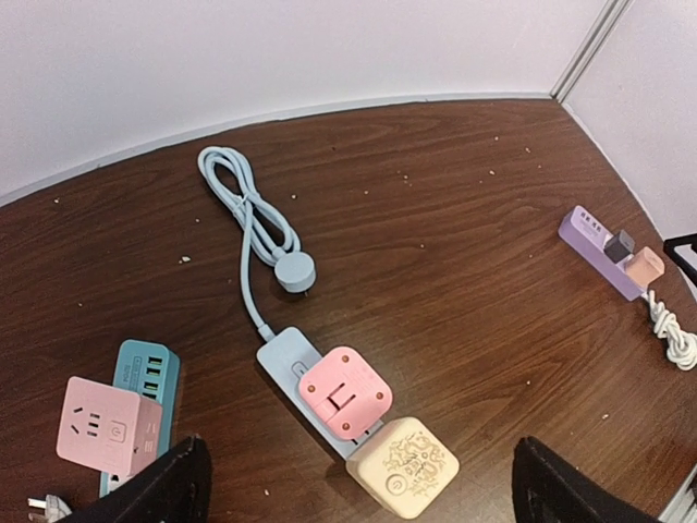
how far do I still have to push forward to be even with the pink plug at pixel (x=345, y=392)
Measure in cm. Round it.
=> Looks like 15 centimetres.
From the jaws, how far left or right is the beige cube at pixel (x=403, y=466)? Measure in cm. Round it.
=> Just about 3 centimetres right.
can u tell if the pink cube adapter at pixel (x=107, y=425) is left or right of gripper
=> Pretty sure it's left.
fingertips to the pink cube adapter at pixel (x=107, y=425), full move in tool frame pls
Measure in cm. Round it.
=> It's 17 centimetres left, 8 centimetres down and 7 centimetres forward.
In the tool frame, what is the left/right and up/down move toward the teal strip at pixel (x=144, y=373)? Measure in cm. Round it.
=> To center the teal strip at pixel (x=144, y=373) on the tool axis, the gripper moves 18 centimetres left and 10 centimetres down.
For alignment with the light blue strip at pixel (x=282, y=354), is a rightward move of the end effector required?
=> No
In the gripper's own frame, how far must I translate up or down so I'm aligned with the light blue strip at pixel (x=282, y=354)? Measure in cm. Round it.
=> In the gripper frame, the vertical correction needed to align with the light blue strip at pixel (x=282, y=354) is 10 centimetres down.
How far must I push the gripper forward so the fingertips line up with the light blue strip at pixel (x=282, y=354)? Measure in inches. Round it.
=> Approximately 7 inches.
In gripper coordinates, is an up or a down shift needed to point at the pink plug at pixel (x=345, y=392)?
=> For pointing at the pink plug at pixel (x=345, y=392), the required vertical shift in the gripper frame is down.
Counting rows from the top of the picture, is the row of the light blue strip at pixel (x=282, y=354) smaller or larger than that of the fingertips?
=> The row number is smaller for the light blue strip at pixel (x=282, y=354).
